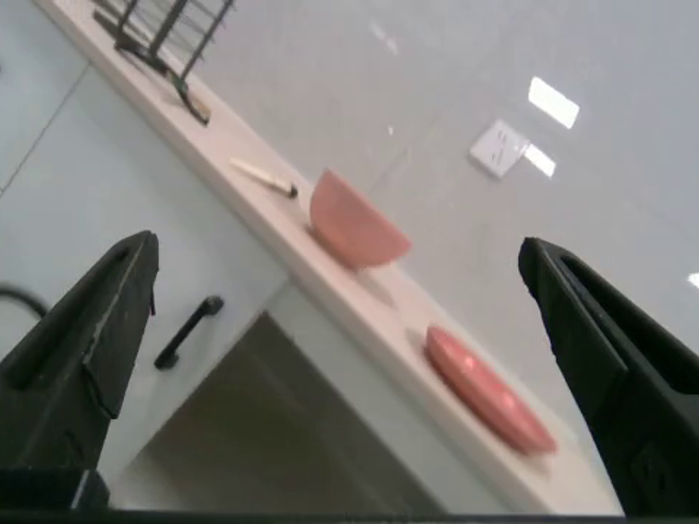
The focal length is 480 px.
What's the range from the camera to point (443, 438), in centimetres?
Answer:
approx. 39.5 cm
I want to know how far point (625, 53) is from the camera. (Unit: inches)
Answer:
approx. 36.3 in
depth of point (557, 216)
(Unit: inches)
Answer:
approx. 36.7 in
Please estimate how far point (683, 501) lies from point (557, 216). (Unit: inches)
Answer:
approx. 36.5 in
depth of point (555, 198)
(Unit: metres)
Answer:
approx. 0.936 m
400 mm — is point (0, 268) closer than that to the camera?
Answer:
no
